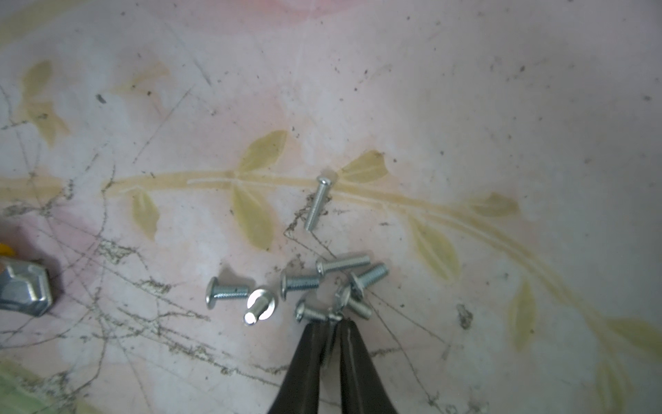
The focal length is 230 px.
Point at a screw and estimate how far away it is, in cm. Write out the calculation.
Position in the image: (325, 181)
Edges: (311, 231), (325, 177)
Size in pixels = √((325 - 311)² + (231 - 177)²) = 56 px
True size ≈ 2.3 cm
Distance from the camera = focal length × true size / size in pixels = 230 × 2.3 / 56 = 9.4 cm
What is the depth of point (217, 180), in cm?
10.4
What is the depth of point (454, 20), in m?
0.103
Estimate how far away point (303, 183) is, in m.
0.103
